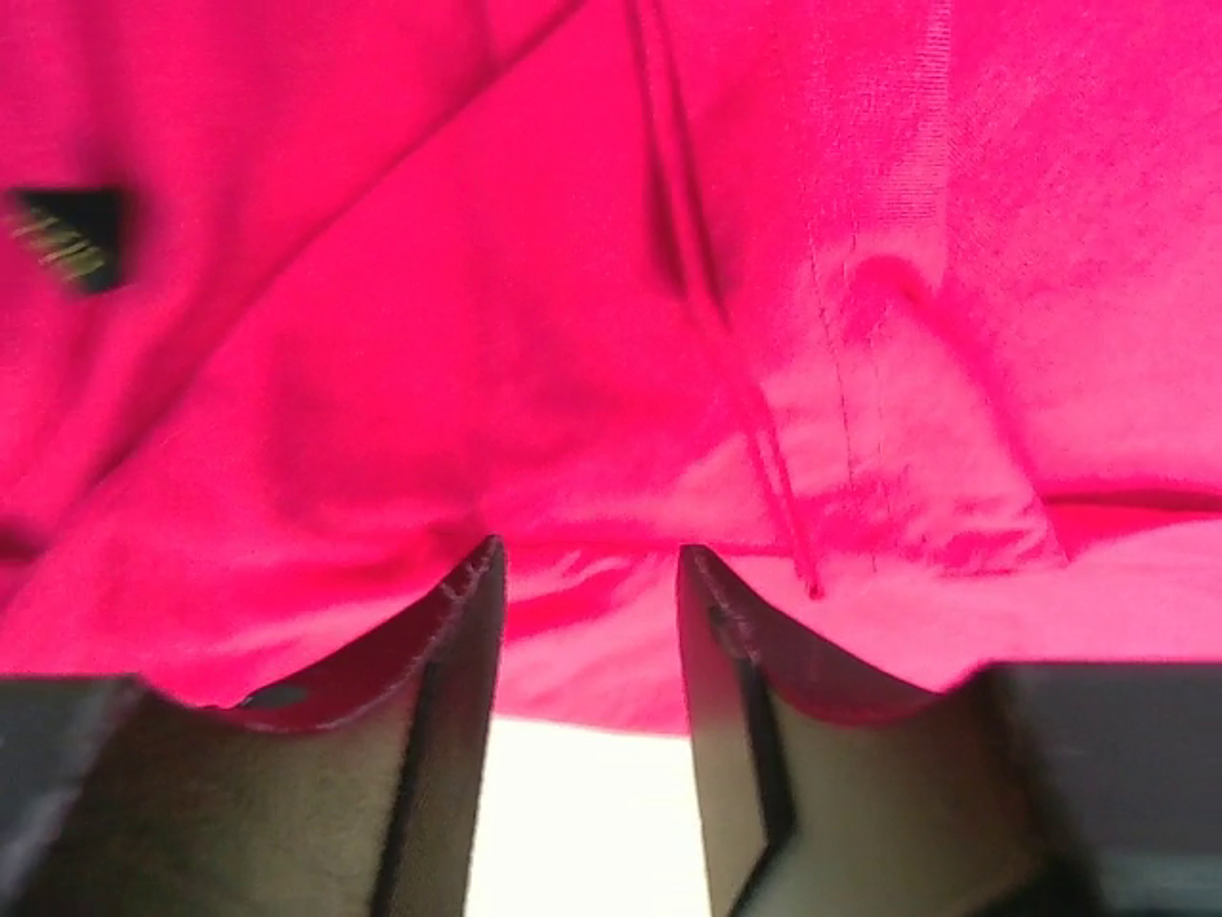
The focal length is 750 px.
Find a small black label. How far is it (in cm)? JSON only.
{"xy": [67, 234], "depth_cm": 10.7}
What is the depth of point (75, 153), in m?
0.103
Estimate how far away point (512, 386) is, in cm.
13.9
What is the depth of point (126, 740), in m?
0.036
